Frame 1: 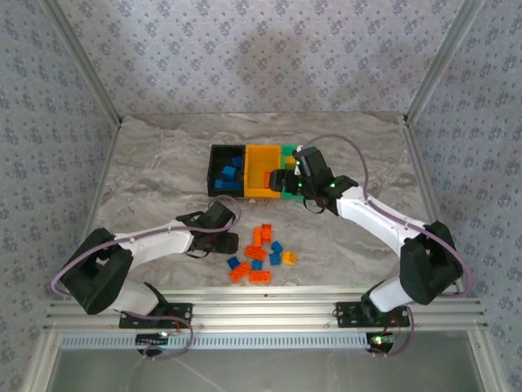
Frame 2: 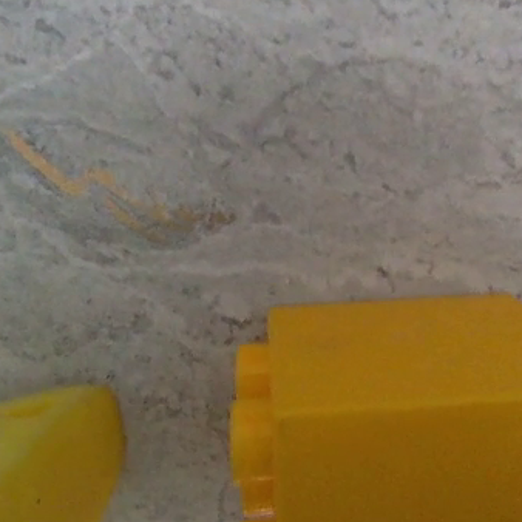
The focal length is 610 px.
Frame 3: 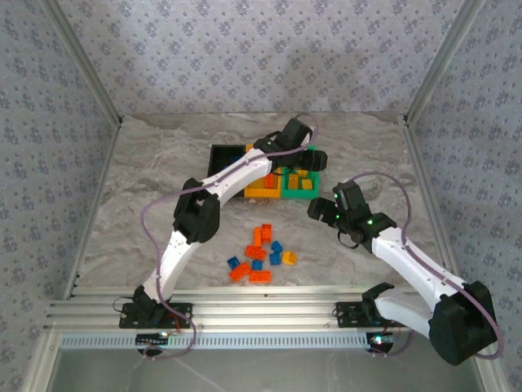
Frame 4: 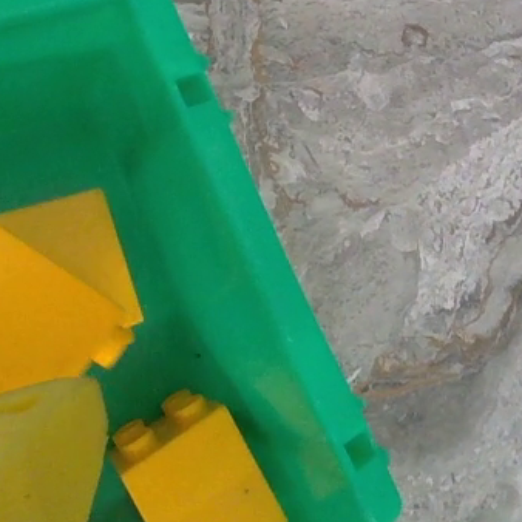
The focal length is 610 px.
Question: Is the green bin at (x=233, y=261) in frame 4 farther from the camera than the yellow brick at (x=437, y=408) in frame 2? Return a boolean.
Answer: True

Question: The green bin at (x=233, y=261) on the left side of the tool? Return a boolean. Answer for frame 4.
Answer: True

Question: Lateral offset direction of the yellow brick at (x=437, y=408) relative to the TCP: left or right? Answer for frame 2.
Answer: right

